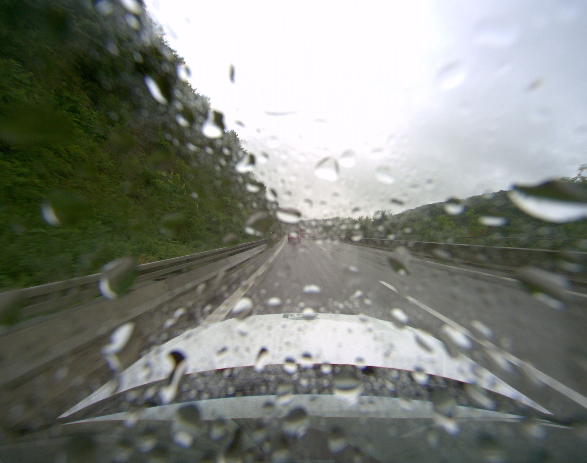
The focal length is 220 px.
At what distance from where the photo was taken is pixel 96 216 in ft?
22.8

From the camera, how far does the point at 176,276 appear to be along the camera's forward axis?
5.34 metres

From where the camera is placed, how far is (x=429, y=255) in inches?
497

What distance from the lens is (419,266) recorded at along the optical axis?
9445 millimetres

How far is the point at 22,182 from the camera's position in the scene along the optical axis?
5.57m

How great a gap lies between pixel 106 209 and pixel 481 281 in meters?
12.8

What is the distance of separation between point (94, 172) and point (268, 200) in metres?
67.0

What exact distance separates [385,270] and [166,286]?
24.4ft

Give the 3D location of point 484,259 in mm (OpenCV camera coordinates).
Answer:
(8150, 1270, 9555)

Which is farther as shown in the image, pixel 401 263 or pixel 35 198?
pixel 401 263

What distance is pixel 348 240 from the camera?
33.0m

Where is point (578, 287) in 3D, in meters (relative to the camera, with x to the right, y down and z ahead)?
(7.34, 1.47, 5.74)

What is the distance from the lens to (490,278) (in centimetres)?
699

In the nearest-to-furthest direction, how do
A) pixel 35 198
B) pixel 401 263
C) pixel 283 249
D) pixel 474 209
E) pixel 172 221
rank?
pixel 35 198, pixel 401 263, pixel 172 221, pixel 283 249, pixel 474 209

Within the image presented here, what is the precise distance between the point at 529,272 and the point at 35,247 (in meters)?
13.1

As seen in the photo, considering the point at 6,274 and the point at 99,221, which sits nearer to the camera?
the point at 6,274

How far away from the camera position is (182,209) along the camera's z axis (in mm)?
12548

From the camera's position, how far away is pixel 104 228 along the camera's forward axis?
634 centimetres

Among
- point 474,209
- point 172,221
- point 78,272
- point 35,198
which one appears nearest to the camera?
point 78,272

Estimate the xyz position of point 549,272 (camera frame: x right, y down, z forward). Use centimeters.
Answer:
(816, 135, 710)

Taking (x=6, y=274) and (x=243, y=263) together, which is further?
(x=243, y=263)

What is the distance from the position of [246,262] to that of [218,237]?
5.12 meters

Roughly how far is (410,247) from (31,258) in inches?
682
